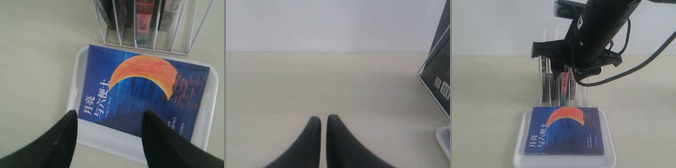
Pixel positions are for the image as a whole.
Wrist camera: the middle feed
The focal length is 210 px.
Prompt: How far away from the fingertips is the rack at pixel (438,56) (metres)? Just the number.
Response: 0.431

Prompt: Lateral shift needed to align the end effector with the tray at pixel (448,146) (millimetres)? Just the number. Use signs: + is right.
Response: 201

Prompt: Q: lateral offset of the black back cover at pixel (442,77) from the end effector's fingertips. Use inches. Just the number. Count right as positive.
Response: 9.7

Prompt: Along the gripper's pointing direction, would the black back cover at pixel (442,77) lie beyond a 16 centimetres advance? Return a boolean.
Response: true

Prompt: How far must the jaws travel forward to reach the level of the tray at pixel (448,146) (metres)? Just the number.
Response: 0.184

